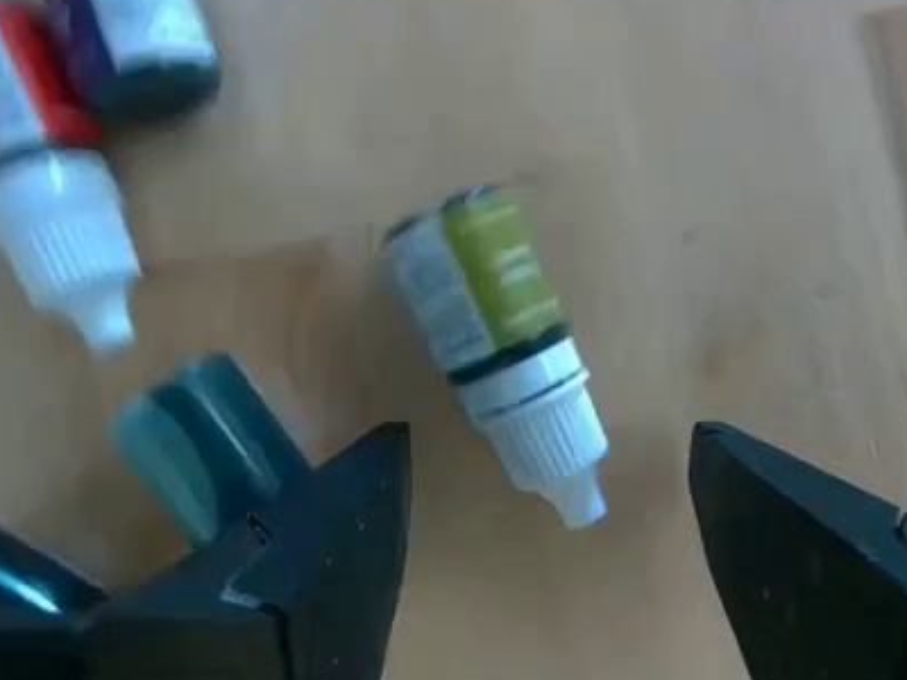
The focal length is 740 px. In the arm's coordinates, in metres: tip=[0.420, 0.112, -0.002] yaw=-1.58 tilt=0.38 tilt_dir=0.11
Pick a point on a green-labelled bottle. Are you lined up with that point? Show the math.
Green-labelled bottle: pixel (497, 341)
Where the gripper would land: (570, 464)
Error right in the picture ~ -0.010 m
Error up in the picture ~ 0.018 m
Picture right, in the arm's axes = (cos(yaw), sin(yaw)) = (cos(-1.58), sin(-1.58)) = (-0.009, -1.000)
Picture up, in the arm's axes = (-sin(yaw), cos(yaw)) = (1.000, -0.009)
Move = error right * picture right + error up * picture up = -0.010 * (-0.009, -1.000) + 0.018 * (1.000, -0.009) = (0.018, 0.010) m
Goal = tip + move = (0.420, 0.112) + (0.018, 0.010) = (0.438, 0.122) m
Length of the move = sqrt(0.018**2 + 0.010**2) = 0.021 m
Lined up (within 0.02 m)? 0.021 >= 0.02, so no
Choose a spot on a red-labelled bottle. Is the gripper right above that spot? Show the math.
Red-labelled bottle: pixel (14, 159)
Where the gripper would land: (570, 464)
Error right in the picture ~ -0.072 m
Error up in the picture ~ 0.041 m
Picture right, in the arm's axes = (cos(yaw), sin(yaw)) = (cos(-1.58), sin(-1.58)) = (-0.009, -1.000)
Picture up, in the arm's axes = (-sin(yaw), cos(yaw)) = (1.000, -0.009)
Move = error right * picture right + error up * picture up = -0.072 * (-0.009, -1.000) + 0.041 * (1.000, -0.009) = (0.042, 0.072) m
Goal = tip + move = (0.420, 0.112) + (0.042, 0.072) = (0.462, 0.184) m
Length of the move = sqrt(0.042**2 + 0.072**2) = 0.083 m
Lined up (within 0.02 m)? 0.083 >= 0.02, so no
